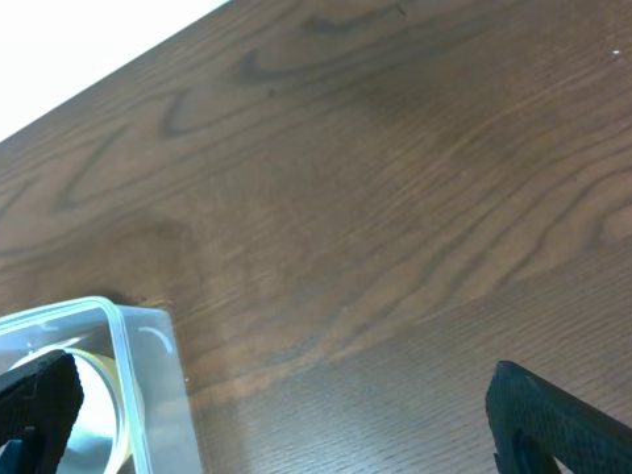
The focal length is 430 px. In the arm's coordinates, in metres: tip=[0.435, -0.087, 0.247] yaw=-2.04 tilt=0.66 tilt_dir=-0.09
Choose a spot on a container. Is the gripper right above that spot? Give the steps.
Container: pixel (133, 436)
Going straight down, the gripper lands at: (367, 337)
Error right in the picture ≈ -0.140 m
Error up in the picture ≈ -0.061 m
Picture right, in the arm's axes = (cos(yaw), sin(yaw)) = (cos(-2.04), sin(-2.04)) = (-0.452, -0.892)
Picture up, in the arm's axes = (-sin(yaw), cos(yaw)) = (0.892, -0.452)
Move = error right × picture right + error up × picture up = -0.140 × (-0.452, -0.892) + (-0.061) × (0.892, -0.452) = (0.009, 0.152) m
New position = tip + move = (0.435, -0.087) + (0.009, 0.152) = (0.444, 0.065) m
Length of the move = √(0.009² + 0.152²) = 0.152 m
Lined up (within 0.02 m)? 0.152 ≥ 0.02, so no
